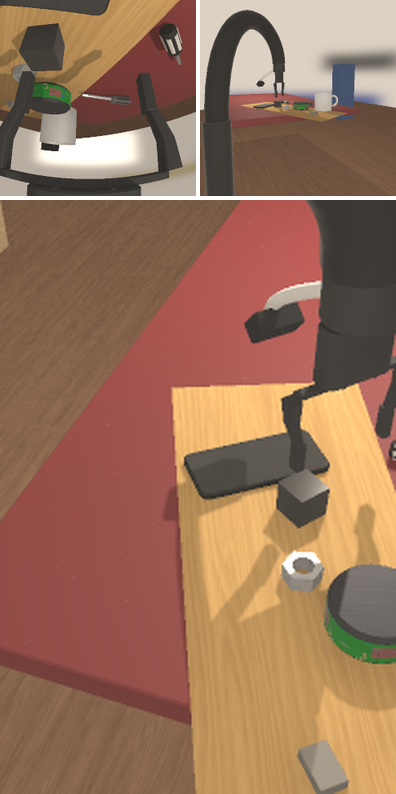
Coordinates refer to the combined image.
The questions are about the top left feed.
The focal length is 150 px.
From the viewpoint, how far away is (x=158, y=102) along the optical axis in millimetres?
379

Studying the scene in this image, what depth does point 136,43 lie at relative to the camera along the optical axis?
0.560ft

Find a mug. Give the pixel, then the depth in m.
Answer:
[59, 128], 0.335 m

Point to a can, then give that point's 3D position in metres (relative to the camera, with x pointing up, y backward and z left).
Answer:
[50,98], at (-0.003, -0.238, 0.074)

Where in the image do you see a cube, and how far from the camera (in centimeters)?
[43,47], 12.4 centimeters

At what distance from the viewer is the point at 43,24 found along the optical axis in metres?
0.14

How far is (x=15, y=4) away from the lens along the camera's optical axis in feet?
0.33

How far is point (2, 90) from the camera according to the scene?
0.29 meters

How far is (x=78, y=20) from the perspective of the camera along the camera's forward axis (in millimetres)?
135

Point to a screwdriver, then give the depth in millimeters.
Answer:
[113,98], 298 millimeters

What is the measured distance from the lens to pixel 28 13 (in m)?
0.12

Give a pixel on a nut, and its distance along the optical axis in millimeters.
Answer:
(19, 70), 196 millimeters

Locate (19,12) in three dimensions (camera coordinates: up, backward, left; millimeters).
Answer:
(80, -119, 77)

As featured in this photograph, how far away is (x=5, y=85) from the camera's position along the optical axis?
26.9 centimetres

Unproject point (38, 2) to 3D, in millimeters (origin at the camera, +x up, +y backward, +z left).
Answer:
(78, -104, 50)
